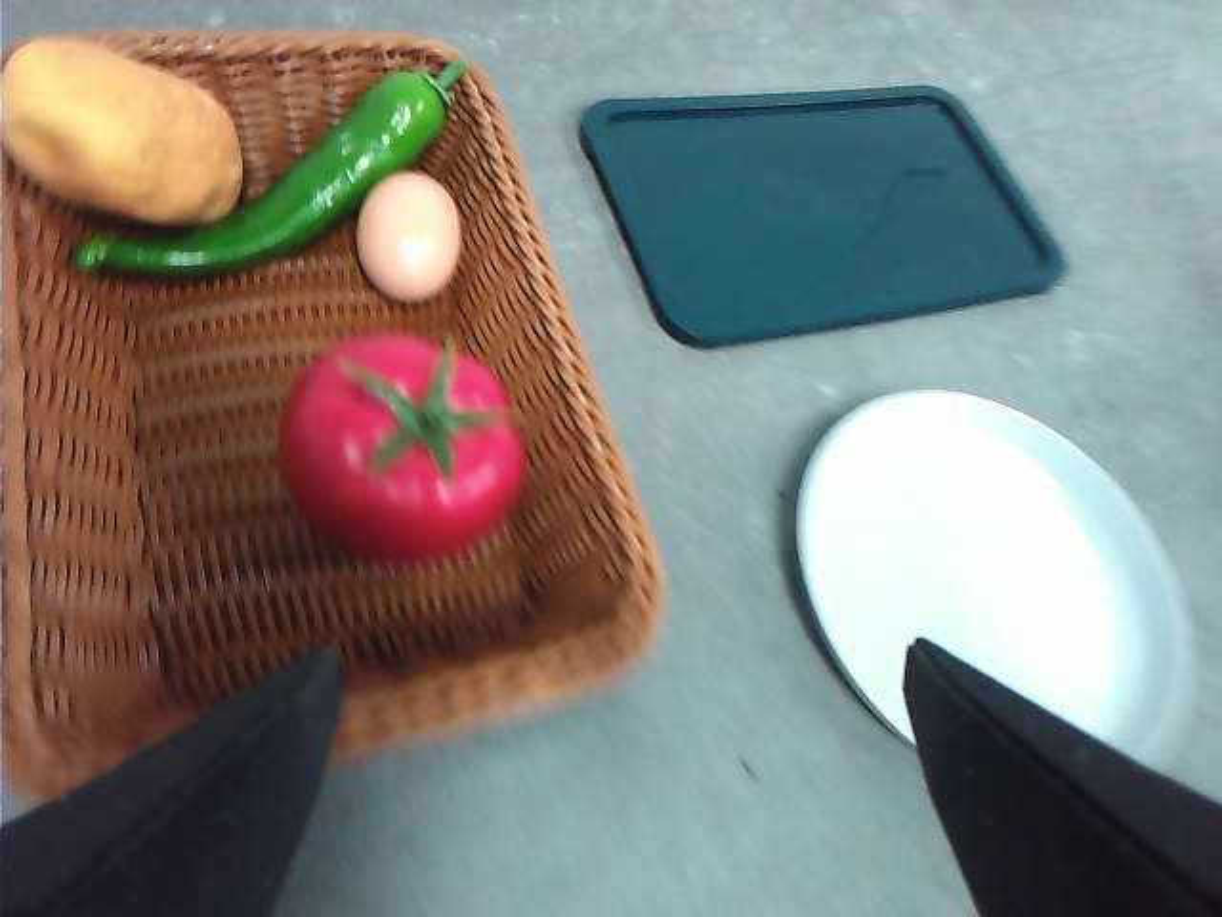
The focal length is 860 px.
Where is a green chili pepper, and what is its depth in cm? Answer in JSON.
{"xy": [287, 191], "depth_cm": 36.3}
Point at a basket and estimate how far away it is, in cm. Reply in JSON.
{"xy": [115, 554], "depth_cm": 29.5}
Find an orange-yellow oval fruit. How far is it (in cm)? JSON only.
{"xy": [119, 134], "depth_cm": 29.6}
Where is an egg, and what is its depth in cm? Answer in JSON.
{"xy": [409, 235], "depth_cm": 35.5}
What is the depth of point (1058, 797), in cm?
8.5
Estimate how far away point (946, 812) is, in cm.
11.0
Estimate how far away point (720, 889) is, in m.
0.315
